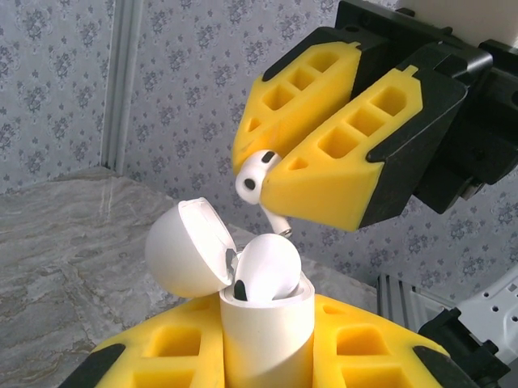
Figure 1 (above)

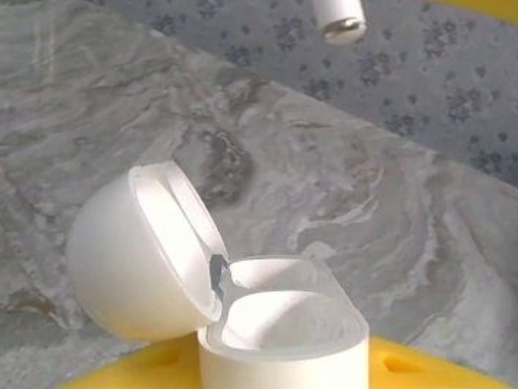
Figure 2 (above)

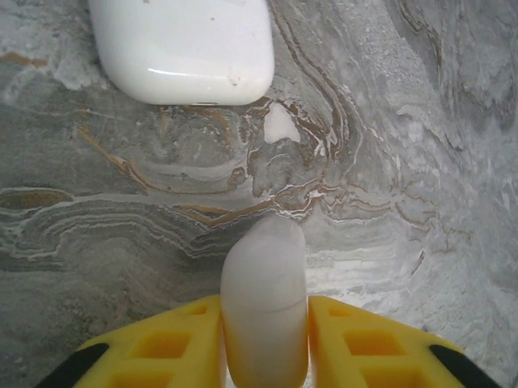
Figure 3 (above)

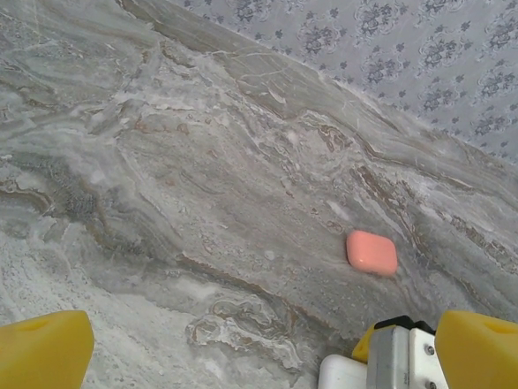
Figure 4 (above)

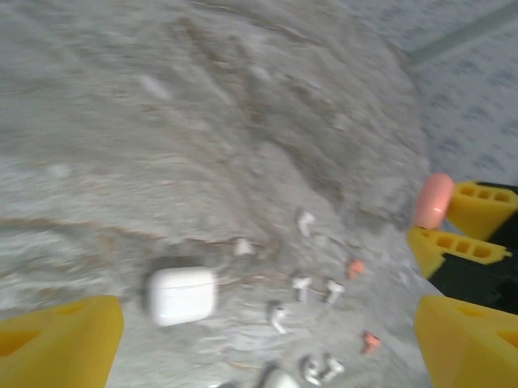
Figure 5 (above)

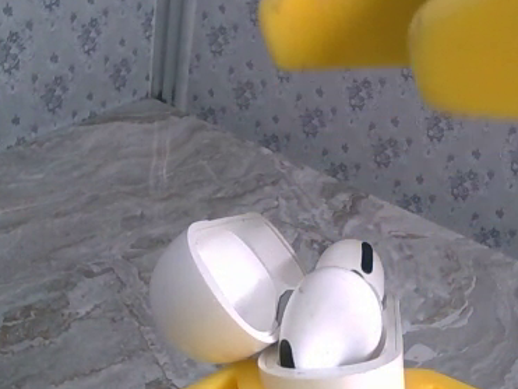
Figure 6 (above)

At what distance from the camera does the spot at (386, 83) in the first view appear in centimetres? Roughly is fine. About 10 cm from the camera.
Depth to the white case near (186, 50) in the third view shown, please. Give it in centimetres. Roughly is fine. Around 9 cm.
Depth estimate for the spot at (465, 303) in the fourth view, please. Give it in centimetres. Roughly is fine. Estimated at 41 cm.
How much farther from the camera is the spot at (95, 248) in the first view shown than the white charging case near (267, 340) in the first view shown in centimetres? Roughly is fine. 46 cm, approximately.
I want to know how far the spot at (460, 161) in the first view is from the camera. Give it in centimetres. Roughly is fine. About 12 cm from the camera.
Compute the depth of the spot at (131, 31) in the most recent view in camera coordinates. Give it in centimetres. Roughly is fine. It's roughly 78 cm from the lens.
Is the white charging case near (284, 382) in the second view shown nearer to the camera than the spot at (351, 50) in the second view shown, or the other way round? That's the white charging case near (284, 382) in the second view shown.
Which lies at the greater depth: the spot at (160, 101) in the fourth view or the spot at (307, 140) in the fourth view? The spot at (307, 140) in the fourth view, by depth.
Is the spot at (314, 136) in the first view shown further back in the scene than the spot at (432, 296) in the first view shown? No
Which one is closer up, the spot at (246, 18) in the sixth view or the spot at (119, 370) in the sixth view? Should be the spot at (119, 370) in the sixth view.
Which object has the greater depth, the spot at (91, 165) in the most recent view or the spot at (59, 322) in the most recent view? It would be the spot at (91, 165) in the most recent view.
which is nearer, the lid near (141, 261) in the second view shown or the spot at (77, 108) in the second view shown That would be the lid near (141, 261) in the second view shown.
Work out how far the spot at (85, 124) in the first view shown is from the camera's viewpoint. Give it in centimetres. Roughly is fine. Somewhere near 72 cm.
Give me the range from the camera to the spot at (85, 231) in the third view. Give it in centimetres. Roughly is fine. It's about 9 cm away.
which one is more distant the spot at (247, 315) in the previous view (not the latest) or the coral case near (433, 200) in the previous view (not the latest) I'd go with the spot at (247, 315) in the previous view (not the latest).
